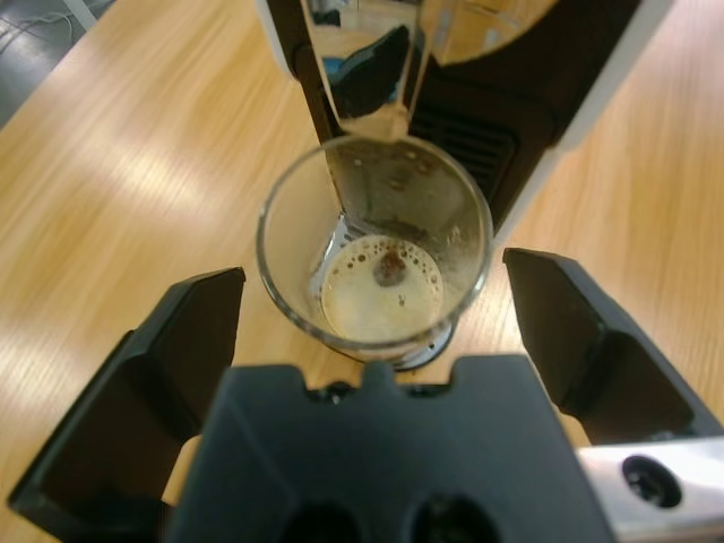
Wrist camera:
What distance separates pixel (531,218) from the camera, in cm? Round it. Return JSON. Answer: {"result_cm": 22}
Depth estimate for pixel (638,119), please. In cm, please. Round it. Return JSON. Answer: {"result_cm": 24}
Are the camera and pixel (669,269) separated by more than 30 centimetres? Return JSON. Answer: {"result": false}
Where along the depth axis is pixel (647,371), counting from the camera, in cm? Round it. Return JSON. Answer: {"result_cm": 7}
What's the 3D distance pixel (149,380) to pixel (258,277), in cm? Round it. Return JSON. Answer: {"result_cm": 15}
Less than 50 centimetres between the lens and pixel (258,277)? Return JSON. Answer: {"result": true}
